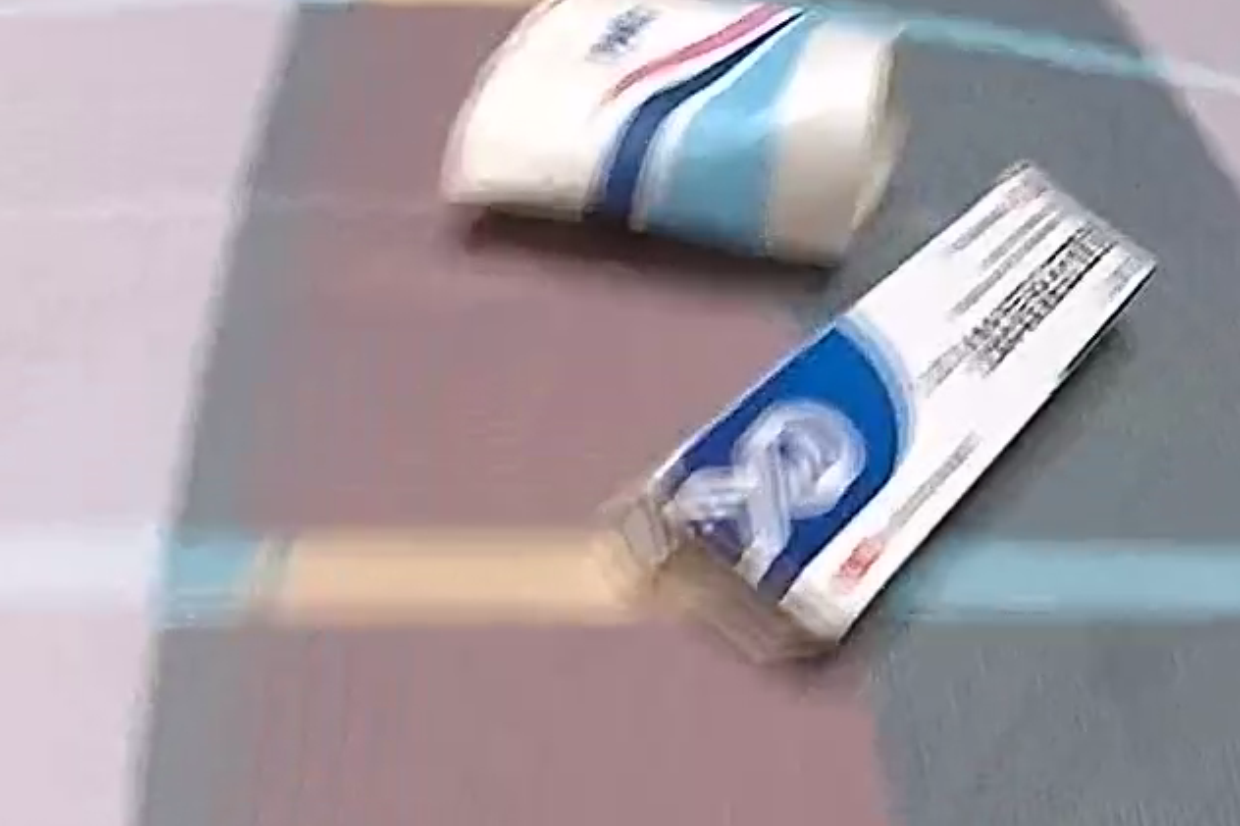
[INFO] true distance the flat blue-and-white box at x=897, y=414 to the tipped white-and-blue paper cup at x=681, y=150: 7 cm
[INFO] estimated width of the flat blue-and-white box: 4 cm
[INFO] estimated depth of the flat blue-and-white box: 22 cm
[INFO] distance camera to the tipped white-and-blue paper cup: 24 cm
